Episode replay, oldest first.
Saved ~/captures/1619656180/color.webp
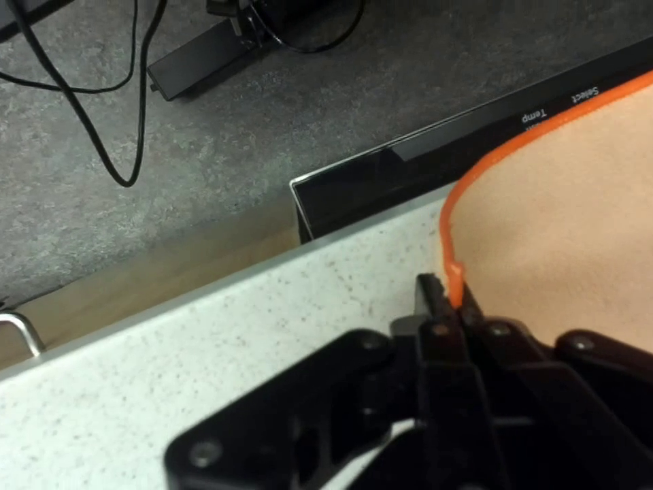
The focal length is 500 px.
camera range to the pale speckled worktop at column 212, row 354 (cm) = 20.8
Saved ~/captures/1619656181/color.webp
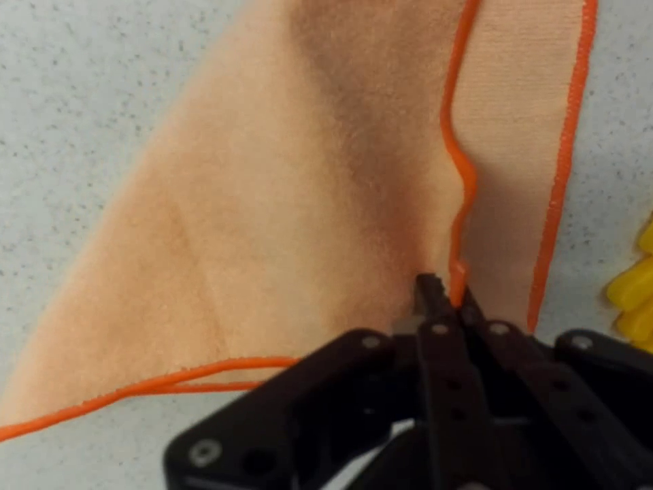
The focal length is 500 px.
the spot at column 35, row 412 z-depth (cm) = 24.8
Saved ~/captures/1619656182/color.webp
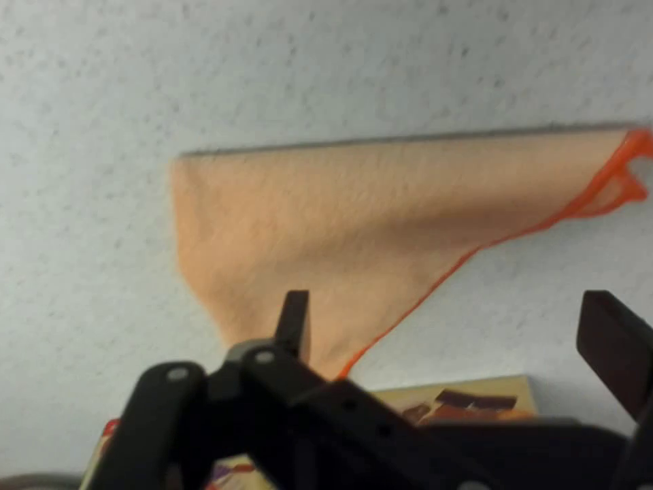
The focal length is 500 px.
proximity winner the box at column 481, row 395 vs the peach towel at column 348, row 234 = peach towel
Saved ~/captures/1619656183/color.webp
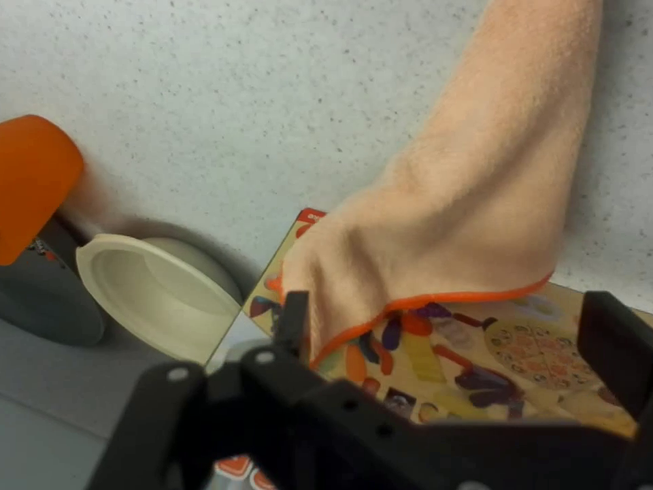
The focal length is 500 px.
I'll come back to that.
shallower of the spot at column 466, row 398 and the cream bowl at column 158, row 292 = spot at column 466, row 398
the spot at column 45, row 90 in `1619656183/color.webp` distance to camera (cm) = 31.3
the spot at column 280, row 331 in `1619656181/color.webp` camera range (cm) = 22.9
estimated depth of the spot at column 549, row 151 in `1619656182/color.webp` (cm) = 20.4
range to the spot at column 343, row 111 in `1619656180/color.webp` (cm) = 109.3
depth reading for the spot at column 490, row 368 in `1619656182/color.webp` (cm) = 29.8
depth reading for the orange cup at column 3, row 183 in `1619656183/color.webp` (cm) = 29.5
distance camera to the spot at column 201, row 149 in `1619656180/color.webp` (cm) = 109.7
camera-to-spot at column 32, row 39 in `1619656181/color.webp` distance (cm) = 18.9
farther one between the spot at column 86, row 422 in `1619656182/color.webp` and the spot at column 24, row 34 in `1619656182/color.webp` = spot at column 86, row 422 in `1619656182/color.webp`
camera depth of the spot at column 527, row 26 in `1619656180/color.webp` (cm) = 107.6
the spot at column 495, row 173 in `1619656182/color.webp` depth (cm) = 21.1
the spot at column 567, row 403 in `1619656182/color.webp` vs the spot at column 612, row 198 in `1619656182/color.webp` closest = spot at column 612, row 198 in `1619656182/color.webp`
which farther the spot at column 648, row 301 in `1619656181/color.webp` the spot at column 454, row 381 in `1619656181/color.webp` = spot at column 648, row 301 in `1619656181/color.webp`
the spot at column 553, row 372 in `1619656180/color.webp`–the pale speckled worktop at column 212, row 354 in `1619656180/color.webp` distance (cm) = 14.4
